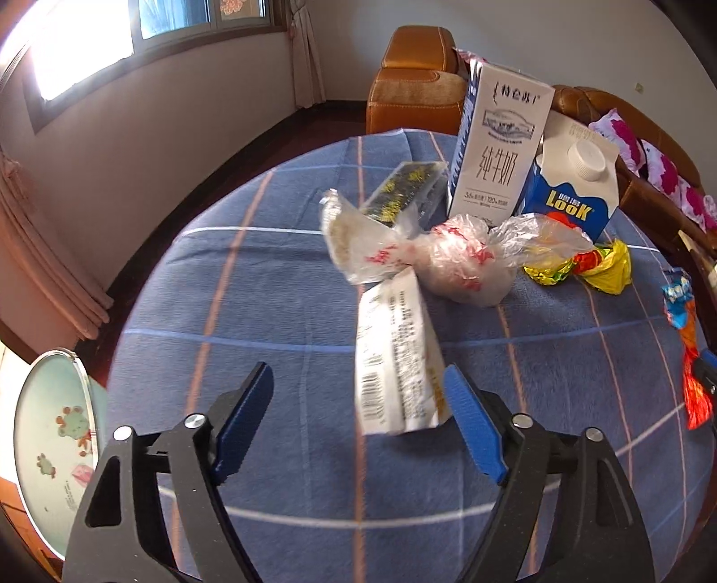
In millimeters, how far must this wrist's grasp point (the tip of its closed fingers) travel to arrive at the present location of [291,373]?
37

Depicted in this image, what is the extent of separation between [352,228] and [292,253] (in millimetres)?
63

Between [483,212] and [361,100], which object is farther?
[361,100]

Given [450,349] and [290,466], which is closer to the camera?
[290,466]

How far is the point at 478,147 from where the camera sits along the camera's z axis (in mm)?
162

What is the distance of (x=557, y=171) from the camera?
140 millimetres

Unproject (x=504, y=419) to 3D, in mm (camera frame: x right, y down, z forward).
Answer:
(46, 39, 72)

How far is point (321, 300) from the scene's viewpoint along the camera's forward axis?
16.7 centimetres

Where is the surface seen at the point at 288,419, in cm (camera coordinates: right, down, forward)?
(-3.5, 6.2, 12.5)

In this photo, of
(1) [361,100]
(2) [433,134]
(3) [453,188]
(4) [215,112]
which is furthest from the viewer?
(1) [361,100]

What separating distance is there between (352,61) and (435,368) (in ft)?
8.273

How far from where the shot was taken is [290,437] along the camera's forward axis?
11.9 cm

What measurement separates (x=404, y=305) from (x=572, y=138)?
0.176 metres

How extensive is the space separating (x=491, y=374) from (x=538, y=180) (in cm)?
13.6

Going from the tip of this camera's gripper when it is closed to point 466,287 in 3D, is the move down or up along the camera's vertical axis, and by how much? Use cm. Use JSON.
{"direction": "up", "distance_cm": 3.9}

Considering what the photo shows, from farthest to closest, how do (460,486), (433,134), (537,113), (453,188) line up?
(433,134), (453,188), (537,113), (460,486)

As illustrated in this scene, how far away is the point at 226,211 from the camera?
211 mm

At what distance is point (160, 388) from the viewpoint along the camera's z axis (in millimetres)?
123

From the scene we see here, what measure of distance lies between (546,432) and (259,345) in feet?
0.465

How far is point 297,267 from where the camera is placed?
0.180 m

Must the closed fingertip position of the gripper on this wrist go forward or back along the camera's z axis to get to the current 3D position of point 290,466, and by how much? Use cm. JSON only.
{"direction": "back", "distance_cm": 2.0}

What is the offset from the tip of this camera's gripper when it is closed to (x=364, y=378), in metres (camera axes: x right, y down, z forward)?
(0.003, 0.004, -0.005)

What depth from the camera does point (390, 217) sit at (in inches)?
7.45

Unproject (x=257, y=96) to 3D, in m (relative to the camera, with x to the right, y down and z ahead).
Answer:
(-0.678, -1.324, 1.405)

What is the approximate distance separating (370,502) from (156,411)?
12.4cm

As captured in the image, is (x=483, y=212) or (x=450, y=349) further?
(x=483, y=212)

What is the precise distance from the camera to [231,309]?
158 mm
